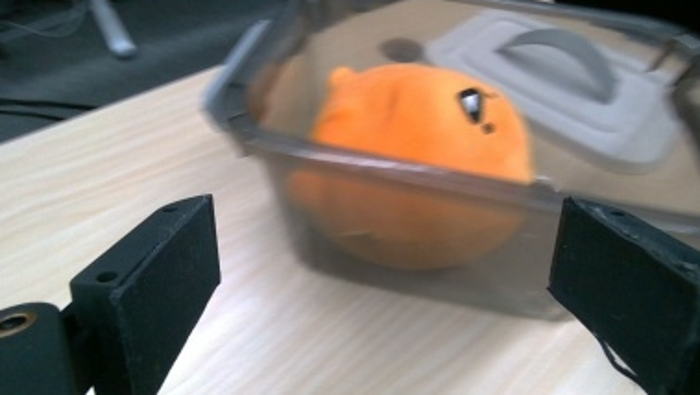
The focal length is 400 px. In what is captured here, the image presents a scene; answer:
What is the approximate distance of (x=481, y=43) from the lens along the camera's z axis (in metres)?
0.256

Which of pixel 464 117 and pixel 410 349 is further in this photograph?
pixel 410 349

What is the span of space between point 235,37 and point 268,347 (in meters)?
1.595

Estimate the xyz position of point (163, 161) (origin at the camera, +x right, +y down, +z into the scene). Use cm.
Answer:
(-15.0, -2.9, 32.1)

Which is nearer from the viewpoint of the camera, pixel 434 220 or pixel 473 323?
pixel 434 220

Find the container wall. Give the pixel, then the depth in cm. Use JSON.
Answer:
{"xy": [401, 224], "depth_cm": 19.7}

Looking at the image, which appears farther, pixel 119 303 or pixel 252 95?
pixel 252 95

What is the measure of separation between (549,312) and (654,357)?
0.670 ft

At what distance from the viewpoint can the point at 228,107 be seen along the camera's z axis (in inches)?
6.96

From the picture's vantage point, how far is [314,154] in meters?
0.163

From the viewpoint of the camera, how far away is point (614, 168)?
33.0cm

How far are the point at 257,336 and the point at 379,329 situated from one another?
0.073 meters

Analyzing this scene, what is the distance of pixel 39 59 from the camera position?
144.9 centimetres

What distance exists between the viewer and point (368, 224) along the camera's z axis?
207 millimetres

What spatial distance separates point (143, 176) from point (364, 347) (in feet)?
0.701

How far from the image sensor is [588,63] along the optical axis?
0.849ft

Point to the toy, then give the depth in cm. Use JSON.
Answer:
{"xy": [420, 124], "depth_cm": 20.0}

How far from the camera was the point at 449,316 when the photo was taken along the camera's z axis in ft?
0.824

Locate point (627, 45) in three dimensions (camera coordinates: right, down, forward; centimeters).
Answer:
(16.8, -9.2, 24.1)
